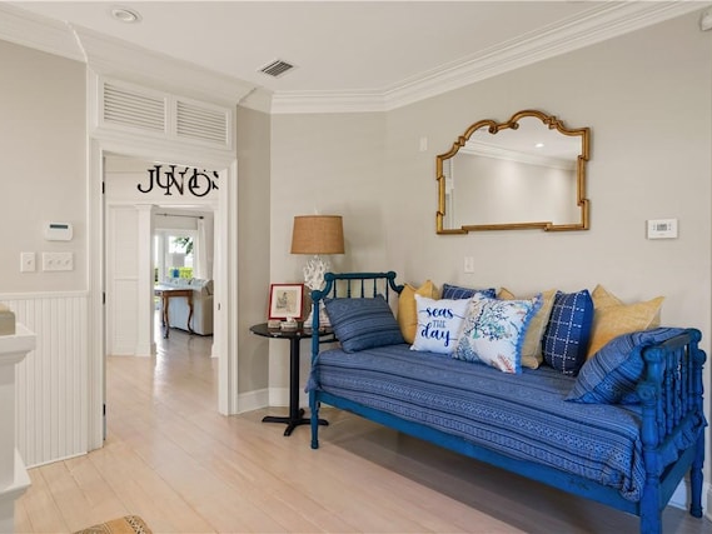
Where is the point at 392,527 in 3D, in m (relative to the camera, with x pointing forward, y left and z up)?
(2.17, -0.17, -1.20)

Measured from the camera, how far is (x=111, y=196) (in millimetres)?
5711

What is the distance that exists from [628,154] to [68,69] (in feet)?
10.8

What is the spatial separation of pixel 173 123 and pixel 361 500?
272 centimetres

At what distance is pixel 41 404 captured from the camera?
273 cm

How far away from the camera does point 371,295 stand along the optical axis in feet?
12.6

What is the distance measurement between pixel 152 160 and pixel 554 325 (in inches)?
110

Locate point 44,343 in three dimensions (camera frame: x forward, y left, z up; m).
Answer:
(2.75, 1.84, -0.45)

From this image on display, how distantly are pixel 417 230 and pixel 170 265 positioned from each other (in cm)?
883

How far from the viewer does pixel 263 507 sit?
233 cm

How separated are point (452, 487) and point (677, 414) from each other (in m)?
1.16

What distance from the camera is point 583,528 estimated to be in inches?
86.4

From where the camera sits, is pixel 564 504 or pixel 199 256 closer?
pixel 564 504

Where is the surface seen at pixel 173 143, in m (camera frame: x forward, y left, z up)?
(3.30, 1.29, 0.87)

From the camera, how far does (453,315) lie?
2.91 metres

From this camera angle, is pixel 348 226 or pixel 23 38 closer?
pixel 23 38

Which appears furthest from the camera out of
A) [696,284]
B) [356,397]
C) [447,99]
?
[447,99]

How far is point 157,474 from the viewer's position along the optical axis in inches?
104

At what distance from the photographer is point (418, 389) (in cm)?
246

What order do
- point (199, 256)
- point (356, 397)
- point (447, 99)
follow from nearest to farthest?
1. point (356, 397)
2. point (447, 99)
3. point (199, 256)

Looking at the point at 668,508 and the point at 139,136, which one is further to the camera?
the point at 139,136

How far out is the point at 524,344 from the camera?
257cm

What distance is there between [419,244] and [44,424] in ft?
9.00
